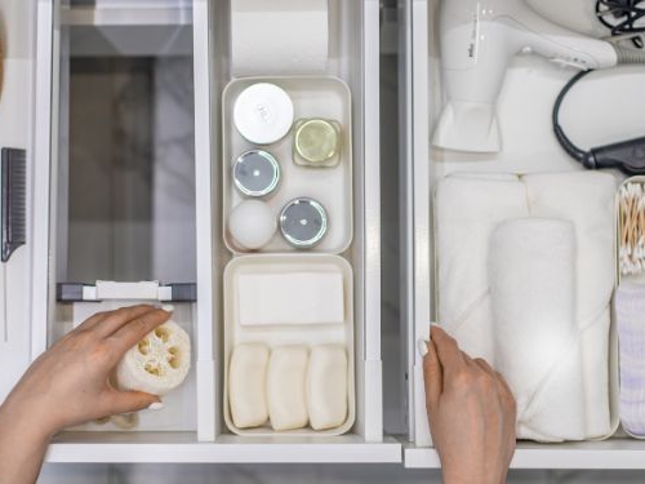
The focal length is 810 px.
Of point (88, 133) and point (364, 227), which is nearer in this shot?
point (364, 227)

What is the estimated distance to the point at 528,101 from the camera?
106cm

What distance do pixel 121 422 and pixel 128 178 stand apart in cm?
33

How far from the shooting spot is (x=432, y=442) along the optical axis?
3.00ft

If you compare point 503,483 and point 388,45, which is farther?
point 388,45

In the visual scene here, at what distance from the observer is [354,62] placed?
1072mm

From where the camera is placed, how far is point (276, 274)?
3.29 ft

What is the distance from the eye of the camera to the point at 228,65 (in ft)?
3.54

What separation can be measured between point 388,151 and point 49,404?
527 millimetres

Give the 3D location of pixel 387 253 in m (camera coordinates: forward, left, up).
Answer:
(1.10, -0.09, -0.02)

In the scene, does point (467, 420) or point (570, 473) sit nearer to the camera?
point (467, 420)

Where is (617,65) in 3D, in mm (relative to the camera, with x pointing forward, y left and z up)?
(1043, -387, 232)

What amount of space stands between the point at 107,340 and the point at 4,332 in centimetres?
24

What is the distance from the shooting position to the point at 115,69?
1130mm

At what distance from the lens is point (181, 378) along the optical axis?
98 centimetres

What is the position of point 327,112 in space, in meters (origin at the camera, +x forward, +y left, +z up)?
(1.07, -0.01, 0.17)

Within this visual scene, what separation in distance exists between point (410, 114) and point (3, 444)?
1.90ft

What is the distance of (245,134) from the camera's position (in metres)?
1.03

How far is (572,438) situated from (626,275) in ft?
0.70

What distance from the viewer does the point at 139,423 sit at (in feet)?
3.44

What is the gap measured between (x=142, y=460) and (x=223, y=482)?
24 centimetres
